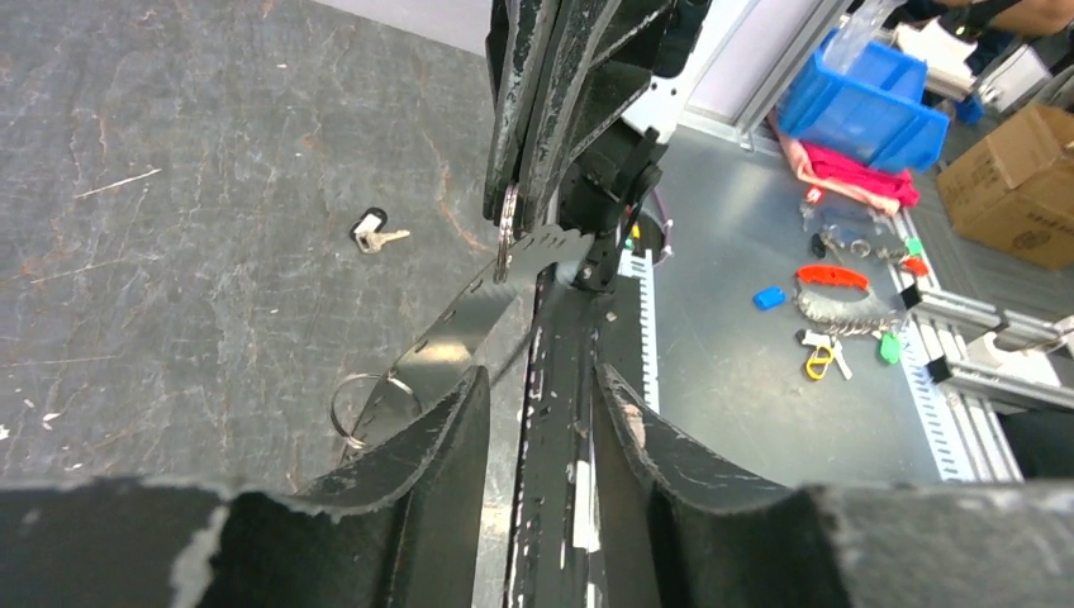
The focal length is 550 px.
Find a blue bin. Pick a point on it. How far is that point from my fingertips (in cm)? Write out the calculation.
Where the fingertips would meet: pixel (538, 374), depth ≈ 14.9 cm
Blue bin: pixel (855, 113), depth ≈ 77.9 cm
Forward = object depth - fingertip depth = 77.9 - 14.9 = 63.0 cm
Right of the fingertips ≈ 44.6 cm
Down from the fingertips ≈ -29.4 cm
Straight-line distance = sqrt(forward^2 + right^2 + down^2) = sqrt(63.0^2 + 44.6^2 + (-29.4)^2) = 82.6 cm
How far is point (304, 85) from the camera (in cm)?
61.9
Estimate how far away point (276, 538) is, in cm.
3.7
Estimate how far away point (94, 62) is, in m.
0.546
